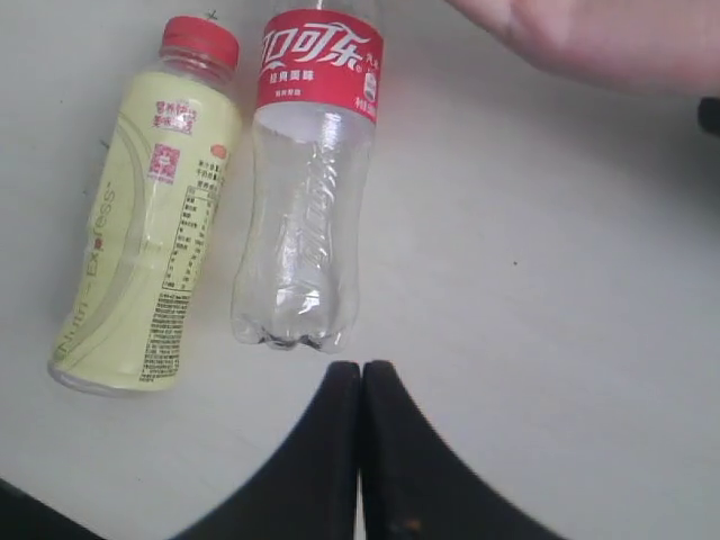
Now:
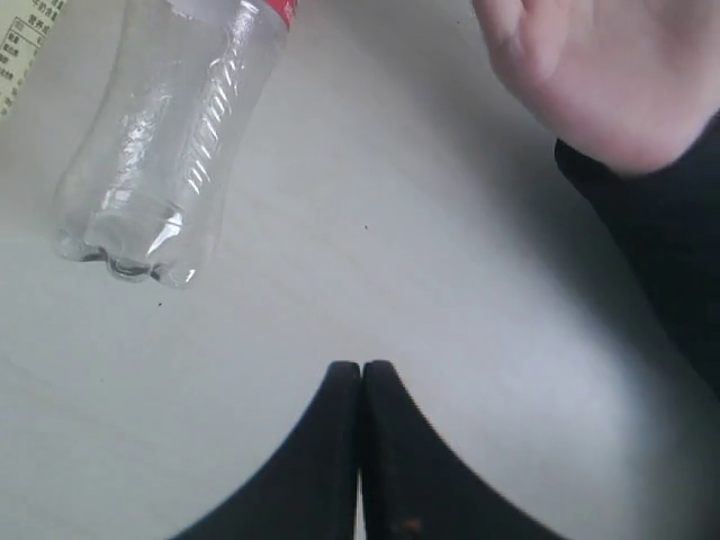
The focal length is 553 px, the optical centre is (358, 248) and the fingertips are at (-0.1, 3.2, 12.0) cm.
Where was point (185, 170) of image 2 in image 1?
[311, 254]
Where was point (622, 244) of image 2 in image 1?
out of view
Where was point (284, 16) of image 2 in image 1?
[359, 110]
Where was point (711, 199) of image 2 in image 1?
out of view
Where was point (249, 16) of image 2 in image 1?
[334, 124]
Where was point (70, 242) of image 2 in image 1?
[250, 331]
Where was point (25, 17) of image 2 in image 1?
[194, 184]
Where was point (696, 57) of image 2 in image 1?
out of view
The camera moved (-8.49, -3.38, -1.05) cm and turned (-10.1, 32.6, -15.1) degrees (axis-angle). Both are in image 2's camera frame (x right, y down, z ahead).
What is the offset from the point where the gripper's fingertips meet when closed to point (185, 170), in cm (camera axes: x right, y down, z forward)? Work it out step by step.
In image 1: (311, 254)
Lens distortion: small
With the camera's turn undone = (311, 254) rotated by (10.1, -32.6, 15.1) degrees = (-51, 76)
Shift in x = -51 − 185 = -236 px
Pixels from centre = -51 − 358 = -409 px
Depth = (focal length × move right − pixels from centre × move ahead) ÷ shift = (553 × (-8.49) − (-409) × (-1.05)) ÷ (-236) = (-4694.97 − 429.45) ÷ (-236) = -5124.42 ÷ (-236) = 21.7 cm
Right of the camera = (x − centre x) × depth ÷ focal length = (185 − 358) × 21.7 ÷ 553 = -6.8 cm
Down from the camera = (y − centre y) × depth ÷ focal length = (170 − 248) × 21.7 ÷ 553 = -3.1 cm
From the fingertips = (right, down, depth) − fingertips = (-6.8, -3.1, 21.7) − (-0.1, 3.2, 12.0) = (-6.7, -6.3, 9.7) cm
Is that point where the fingertips would close? no
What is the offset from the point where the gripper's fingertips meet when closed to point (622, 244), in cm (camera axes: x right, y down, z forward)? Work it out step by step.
In image 1: out of view, so can't triangulate
Depth ≈ 27.8 cm
Right of the camera = (x − centre x) × depth ÷ focal length = (622 − 358) × 27.8 ÷ 553 = 13.3 cm
Down from the camera = (y − centre y) × depth ÷ focal length = (244 − 248) × 27.8 ÷ 553 = -0.2 cm
From the fingertips = (right, down, depth) − fingertips = (13.3, -0.2, 27.8) − (-0.1, 3.2, 12.0) = (13.4, -3.4, 15.8) cm
Is that point where the fingertips would close? no
